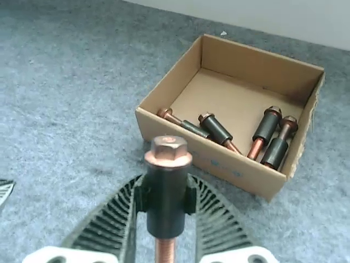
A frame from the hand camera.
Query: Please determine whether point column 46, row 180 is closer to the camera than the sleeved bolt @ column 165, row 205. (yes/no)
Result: no
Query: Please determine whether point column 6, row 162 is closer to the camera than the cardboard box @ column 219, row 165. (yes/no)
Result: no
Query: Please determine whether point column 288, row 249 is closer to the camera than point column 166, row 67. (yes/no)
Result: yes
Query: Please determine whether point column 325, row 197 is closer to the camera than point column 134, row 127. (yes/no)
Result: yes
